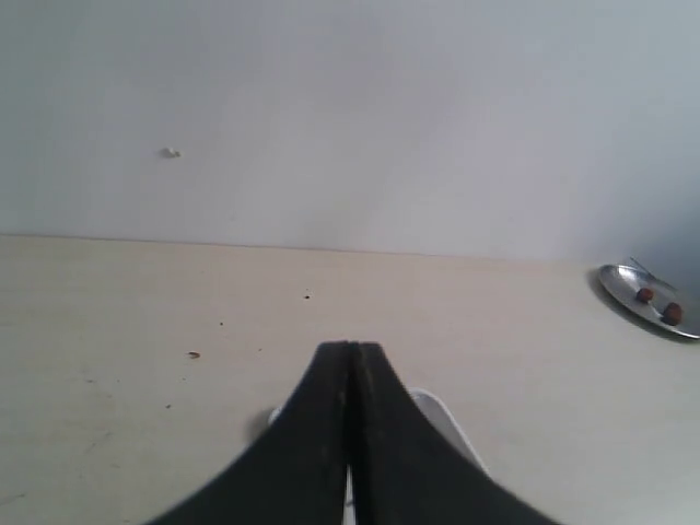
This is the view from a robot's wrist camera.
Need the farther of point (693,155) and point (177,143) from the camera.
point (693,155)
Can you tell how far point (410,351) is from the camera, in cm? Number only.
64.3
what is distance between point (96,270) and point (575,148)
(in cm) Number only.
68.8
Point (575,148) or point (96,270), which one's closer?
point (96,270)
